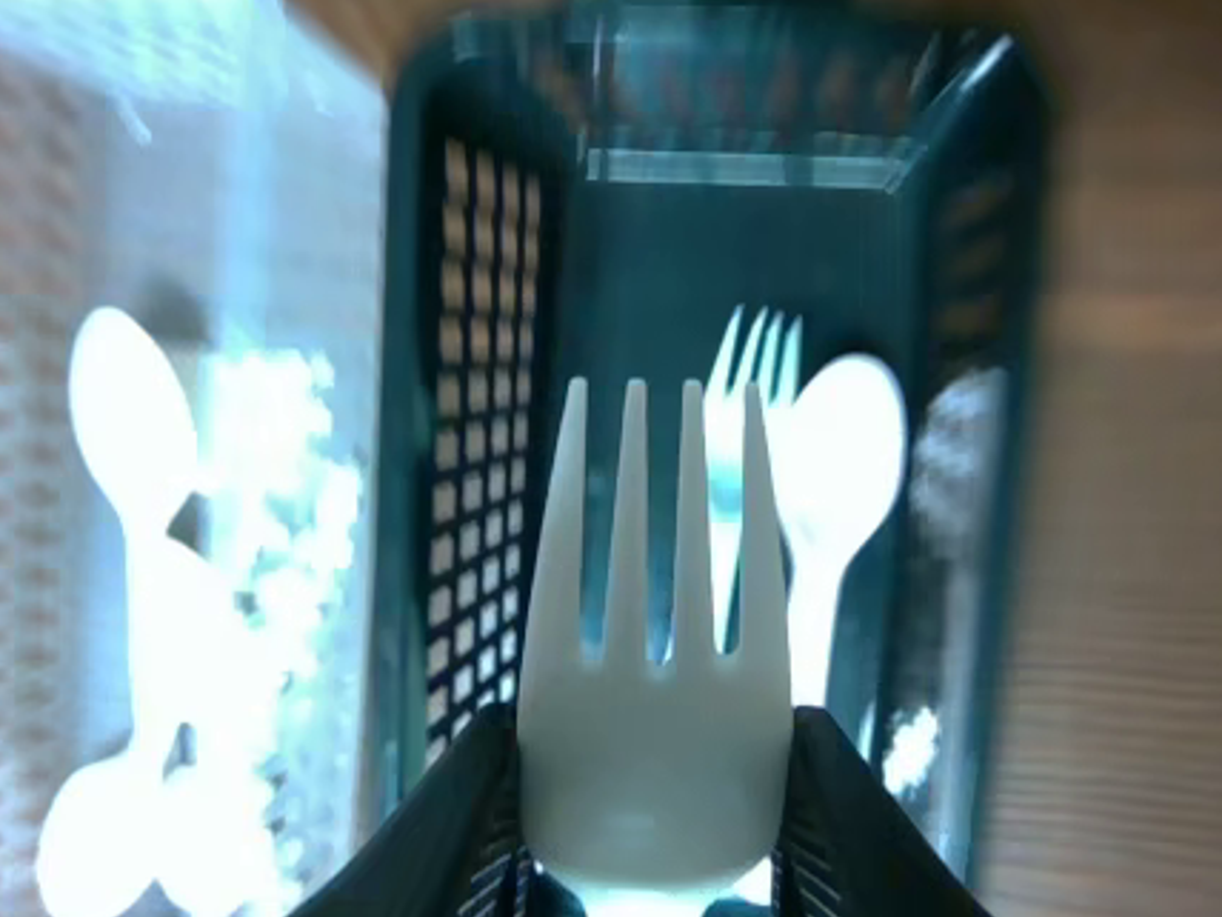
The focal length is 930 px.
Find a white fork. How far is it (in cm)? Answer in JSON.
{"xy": [772, 358], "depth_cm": 25.6}
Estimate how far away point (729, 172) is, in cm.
25.4
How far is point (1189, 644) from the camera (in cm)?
25.1
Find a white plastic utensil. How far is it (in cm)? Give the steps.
Pixel: (658, 741)
Edges: (525, 666), (787, 672)
Size in pixels = sqrt((787 - 525)**2 + (672 - 666)**2) = 262 px
Physical size ~ 2.5 cm
Depth = focal length * physical size / size in pixels = 930 * 2.5 / 262 = 8.9 cm
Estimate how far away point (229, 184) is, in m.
0.284
